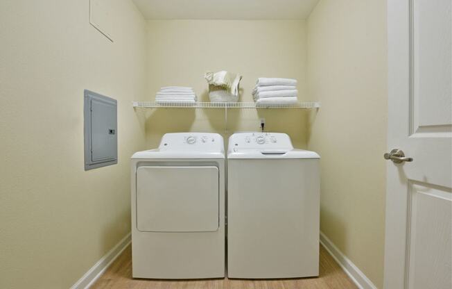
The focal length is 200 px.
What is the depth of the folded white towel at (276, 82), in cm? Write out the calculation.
Edge pixels: (256, 81), (297, 81)
Real span ~ 37.8 cm
Span in the image = 297 - 256 = 41 px
Depth = focal length * real span / span in the image = 200 * 37.8 / 41 = 184.4 cm
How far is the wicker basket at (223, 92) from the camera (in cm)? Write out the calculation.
Edge pixels: (208, 95), (238, 95)
Real span ~ 28.9 cm
Span in the image = 238 - 208 = 30 px
Depth = focal length * real span / span in the image = 200 * 28.9 / 30 = 192.7 cm
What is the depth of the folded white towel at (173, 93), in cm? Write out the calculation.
Edge pixels: (156, 93), (195, 93)
Real span ~ 36.3 cm
Span in the image = 195 - 156 = 39 px
Depth = focal length * real span / span in the image = 200 * 36.3 / 39 = 186.2 cm
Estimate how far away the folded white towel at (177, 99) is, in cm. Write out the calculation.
Edge pixels: (155, 99), (195, 99)
Real span ~ 37.3 cm
Span in the image = 195 - 155 = 40 px
Depth = focal length * real span / span in the image = 200 * 37.3 / 40 = 186.5 cm
